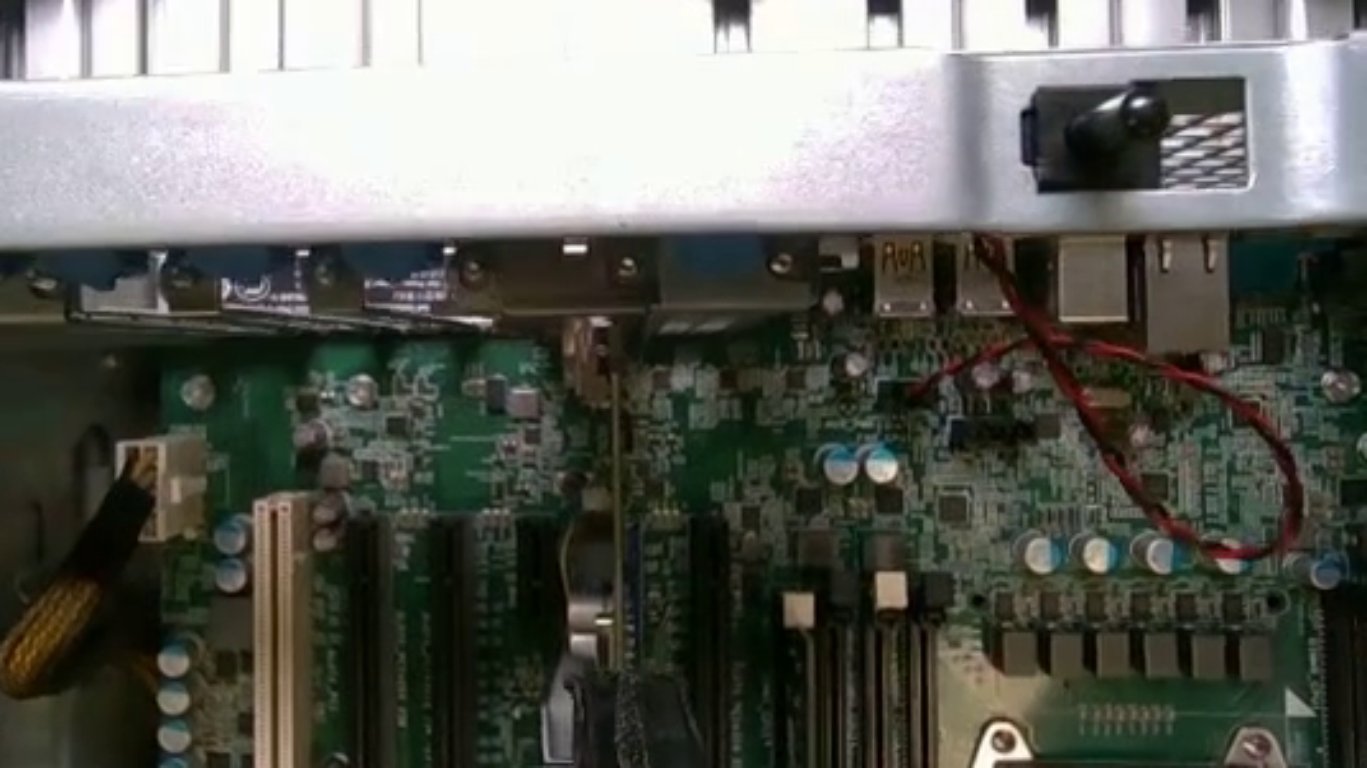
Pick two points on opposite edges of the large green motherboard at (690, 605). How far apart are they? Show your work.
Real span ~ 27.6 cm
Opposite edges: (164, 605), (1330, 605)
Apparent span = 1330 - 164 = 1166 px
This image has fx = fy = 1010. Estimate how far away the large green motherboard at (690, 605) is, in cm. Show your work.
Distance = focal length * real span / apparent span = 1010 * 27.6 / 1166 = 23.9 cm
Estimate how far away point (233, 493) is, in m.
0.250
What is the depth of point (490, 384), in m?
0.245
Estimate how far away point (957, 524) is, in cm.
23.6
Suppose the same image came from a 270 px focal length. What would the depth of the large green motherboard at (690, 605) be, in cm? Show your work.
Distance = focal length * real span / apparent span = 270 * 27.6 / 1166 = 6.4 cm
